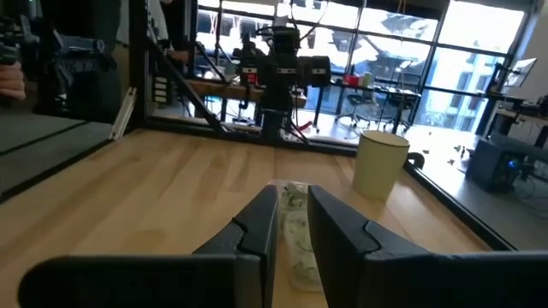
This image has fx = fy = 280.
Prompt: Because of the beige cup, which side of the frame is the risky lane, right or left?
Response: Right.

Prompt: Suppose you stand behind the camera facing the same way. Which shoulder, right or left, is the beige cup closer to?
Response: Right.

